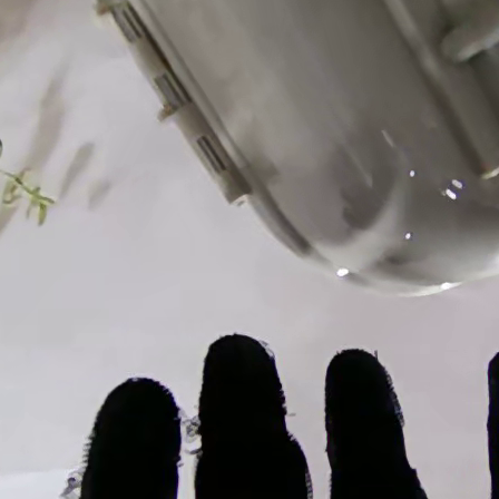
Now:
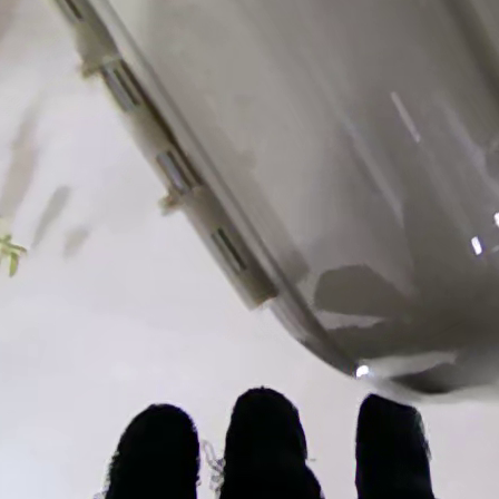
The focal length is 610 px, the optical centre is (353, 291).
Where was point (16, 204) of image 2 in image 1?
[44, 159]
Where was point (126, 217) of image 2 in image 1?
[143, 170]
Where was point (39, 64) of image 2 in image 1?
[66, 27]
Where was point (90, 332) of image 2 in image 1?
[111, 279]
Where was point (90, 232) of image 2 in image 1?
[111, 186]
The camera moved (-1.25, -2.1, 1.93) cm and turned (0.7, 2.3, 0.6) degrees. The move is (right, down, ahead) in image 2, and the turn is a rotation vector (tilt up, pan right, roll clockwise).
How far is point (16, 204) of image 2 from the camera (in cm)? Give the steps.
Match in image 1: (44, 159)
Lens distortion: small
Corrected for the turn = (44, 159) rotated by (-0.7, -2.3, -0.6) degrees = (12, 167)
Shift in y = 167 - 204 = -37 px
Pixels from centre = 167 - 291 = -124 px
Depth = (focal length · move down - pixels from centre · move ahead) / shift = (610 · (-2.1) - (-124) · 1.93) / (-37) = (-1281 - (-239.32)) / (-37) = -1041.68 / (-37) = 28.2 cm
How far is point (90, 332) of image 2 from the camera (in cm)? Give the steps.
Match in image 1: (111, 279)
Lens distortion: small
Corrected for the turn = (111, 279) rotated by (-0.7, -2.3, -0.6) degrees = (82, 289)
Shift in y = 289 - 332 = -43 px
Pixels from centre = 289 - 291 = -2 px
Depth = (focal length · move down - pixels from centre · move ahead) / shift = (610 · (-2.1) - (-2) · 1.93) / (-43) = (-1281 - (-3.86)) / (-43) = -1277.14 / (-43) = 29.7 cm
